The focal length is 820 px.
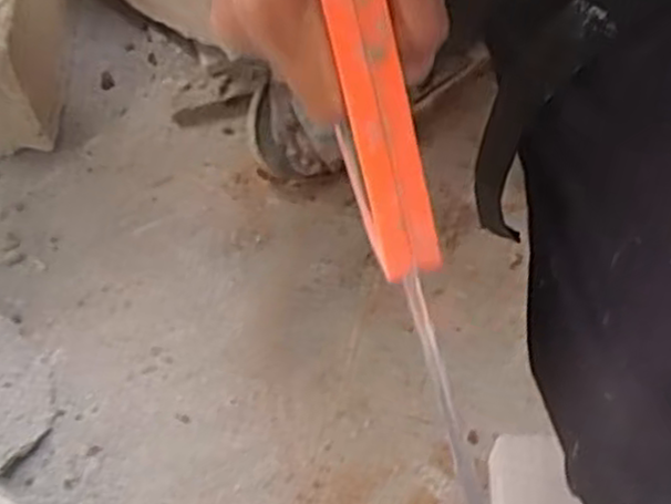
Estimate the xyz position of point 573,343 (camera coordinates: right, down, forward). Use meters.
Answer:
(0.108, 0.041, 0.361)

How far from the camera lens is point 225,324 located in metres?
0.642

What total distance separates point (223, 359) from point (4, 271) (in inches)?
7.30

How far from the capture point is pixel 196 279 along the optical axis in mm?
661

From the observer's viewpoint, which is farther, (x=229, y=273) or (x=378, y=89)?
(x=229, y=273)

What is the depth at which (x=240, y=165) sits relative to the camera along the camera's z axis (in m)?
0.693

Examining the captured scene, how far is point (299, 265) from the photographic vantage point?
2.143 ft

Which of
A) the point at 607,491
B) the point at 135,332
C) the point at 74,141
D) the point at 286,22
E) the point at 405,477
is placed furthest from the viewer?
the point at 74,141

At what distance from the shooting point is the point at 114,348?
638 millimetres

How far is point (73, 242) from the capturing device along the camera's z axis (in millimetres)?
682

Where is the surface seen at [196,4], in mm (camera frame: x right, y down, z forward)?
(-97, -174, 640)

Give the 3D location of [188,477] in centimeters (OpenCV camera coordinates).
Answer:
(-10.4, 16.2, 58.9)

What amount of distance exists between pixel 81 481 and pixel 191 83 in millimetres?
330

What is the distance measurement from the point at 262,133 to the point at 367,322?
178 mm

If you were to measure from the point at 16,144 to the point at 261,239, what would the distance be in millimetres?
214

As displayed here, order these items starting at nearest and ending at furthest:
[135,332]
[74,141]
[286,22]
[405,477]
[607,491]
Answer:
[286,22] → [607,491] → [405,477] → [135,332] → [74,141]

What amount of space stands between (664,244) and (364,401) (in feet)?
0.993

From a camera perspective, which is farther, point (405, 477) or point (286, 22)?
point (405, 477)

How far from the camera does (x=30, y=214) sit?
27.48 inches

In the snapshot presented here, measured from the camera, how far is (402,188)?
312 millimetres

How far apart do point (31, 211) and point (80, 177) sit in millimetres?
46

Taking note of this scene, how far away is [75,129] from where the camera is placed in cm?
73.0
